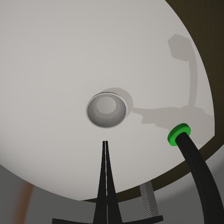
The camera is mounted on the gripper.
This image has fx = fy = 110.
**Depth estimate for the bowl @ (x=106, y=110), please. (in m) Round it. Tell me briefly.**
The bowl @ (x=106, y=110) has a depth from the camera of 0.24 metres.

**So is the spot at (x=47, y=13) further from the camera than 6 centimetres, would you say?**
yes

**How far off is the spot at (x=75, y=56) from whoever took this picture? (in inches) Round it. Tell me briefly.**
From the viewpoint of this photo, the spot at (x=75, y=56) is 7 inches away.

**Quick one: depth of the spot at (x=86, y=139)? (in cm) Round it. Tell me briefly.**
The spot at (x=86, y=139) sits 29 centimetres from the camera.

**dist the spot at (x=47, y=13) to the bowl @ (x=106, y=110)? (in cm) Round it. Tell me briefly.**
As the crow flies, the spot at (x=47, y=13) to the bowl @ (x=106, y=110) is 26 centimetres.

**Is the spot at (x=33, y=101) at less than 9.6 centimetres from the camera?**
no

